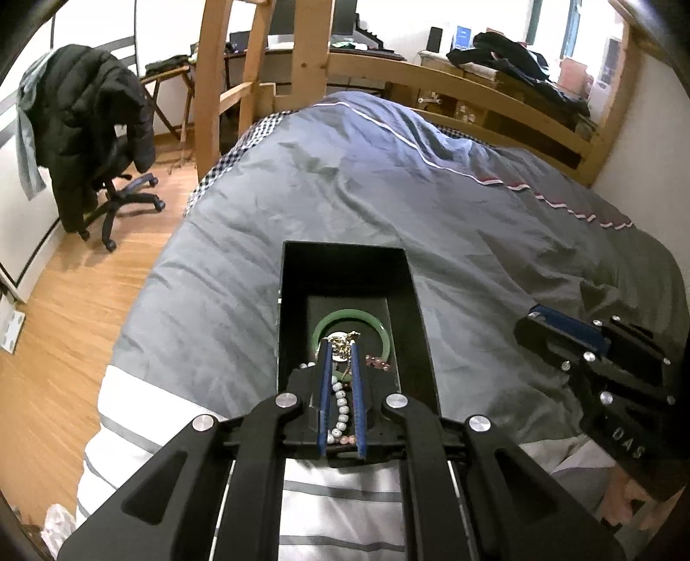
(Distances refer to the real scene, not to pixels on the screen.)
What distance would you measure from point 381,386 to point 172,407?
0.16 meters

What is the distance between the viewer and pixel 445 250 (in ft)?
1.02

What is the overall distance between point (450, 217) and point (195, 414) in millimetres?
407

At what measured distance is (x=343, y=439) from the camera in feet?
0.66

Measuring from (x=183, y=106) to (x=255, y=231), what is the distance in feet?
7.19

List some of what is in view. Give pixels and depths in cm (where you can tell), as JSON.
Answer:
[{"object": "green bangle", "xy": [382, 331]}, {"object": "black box", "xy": [296, 275], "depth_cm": 26.3}, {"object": "gold chain", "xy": [343, 342]}]

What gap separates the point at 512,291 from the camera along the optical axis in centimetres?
31.3

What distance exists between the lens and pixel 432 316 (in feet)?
0.92

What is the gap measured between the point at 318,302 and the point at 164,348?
16.1cm

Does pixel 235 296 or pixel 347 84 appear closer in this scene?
pixel 235 296

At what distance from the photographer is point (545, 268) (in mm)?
332

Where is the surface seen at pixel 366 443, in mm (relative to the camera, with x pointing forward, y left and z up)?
(66, -7, -44)

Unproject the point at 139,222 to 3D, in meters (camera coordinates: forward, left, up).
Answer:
(1.094, 1.086, 0.345)

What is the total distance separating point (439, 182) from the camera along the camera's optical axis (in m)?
0.44

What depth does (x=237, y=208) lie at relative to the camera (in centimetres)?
27.4

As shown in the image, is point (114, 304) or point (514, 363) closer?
point (514, 363)

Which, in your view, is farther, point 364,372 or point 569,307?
point 569,307

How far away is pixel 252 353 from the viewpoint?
218mm
